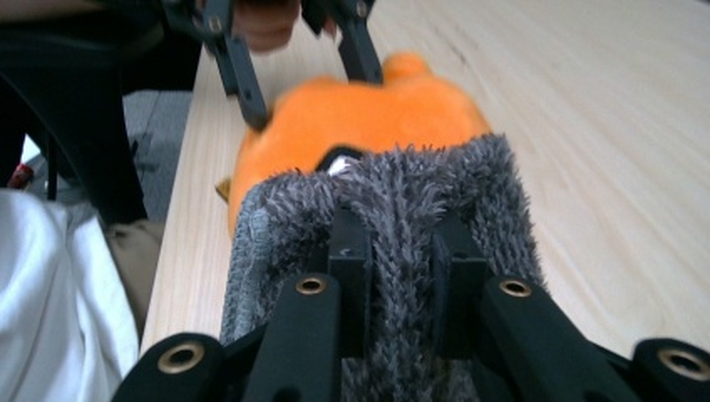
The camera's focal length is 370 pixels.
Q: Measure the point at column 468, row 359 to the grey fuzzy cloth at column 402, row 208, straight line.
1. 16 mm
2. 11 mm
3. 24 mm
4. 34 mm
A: 4.
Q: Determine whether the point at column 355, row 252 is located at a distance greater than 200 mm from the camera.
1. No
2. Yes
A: 1.
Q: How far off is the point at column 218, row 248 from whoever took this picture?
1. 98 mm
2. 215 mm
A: 2.
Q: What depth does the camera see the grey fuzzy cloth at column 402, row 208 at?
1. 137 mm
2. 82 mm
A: 2.
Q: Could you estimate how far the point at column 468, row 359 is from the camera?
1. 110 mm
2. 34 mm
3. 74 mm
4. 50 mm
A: 3.
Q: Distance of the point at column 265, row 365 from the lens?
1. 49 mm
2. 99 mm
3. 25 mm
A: 1.
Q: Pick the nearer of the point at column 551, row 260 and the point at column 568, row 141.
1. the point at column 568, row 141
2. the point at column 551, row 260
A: 2.
